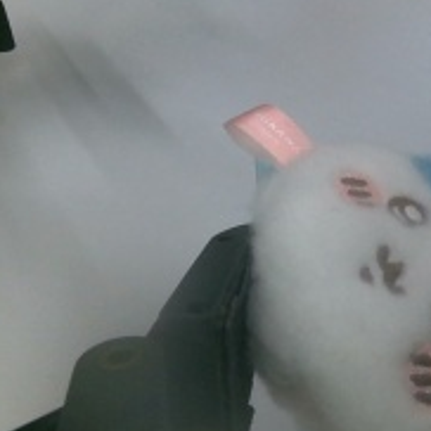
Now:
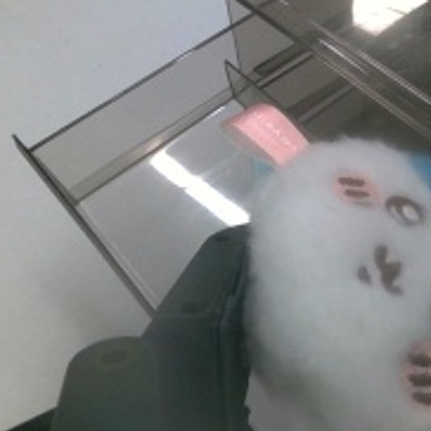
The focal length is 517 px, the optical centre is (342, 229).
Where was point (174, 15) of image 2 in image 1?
out of view
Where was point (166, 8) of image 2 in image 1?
out of view
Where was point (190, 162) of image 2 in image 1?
out of view
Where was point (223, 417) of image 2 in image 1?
on the gripper
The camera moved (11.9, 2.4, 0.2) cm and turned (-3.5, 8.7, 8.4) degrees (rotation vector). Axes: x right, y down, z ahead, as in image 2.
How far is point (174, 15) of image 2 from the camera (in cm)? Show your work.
In image 1: out of view, so can't triangulate
Depth ≈ 31.4 cm
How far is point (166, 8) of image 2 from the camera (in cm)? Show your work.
In image 1: out of view, so can't triangulate
Depth ≈ 31.7 cm
